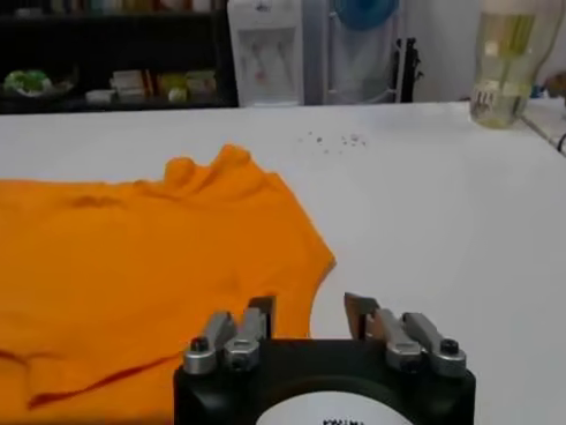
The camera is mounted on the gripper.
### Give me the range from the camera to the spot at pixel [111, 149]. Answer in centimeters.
61.3 cm

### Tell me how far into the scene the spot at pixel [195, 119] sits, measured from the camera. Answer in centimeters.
69.8 cm

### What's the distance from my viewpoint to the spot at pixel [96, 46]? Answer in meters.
1.970 m

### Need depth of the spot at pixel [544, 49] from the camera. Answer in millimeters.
521 mm

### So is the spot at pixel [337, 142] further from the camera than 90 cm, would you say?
no

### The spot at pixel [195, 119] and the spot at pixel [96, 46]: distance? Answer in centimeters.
165.3 cm

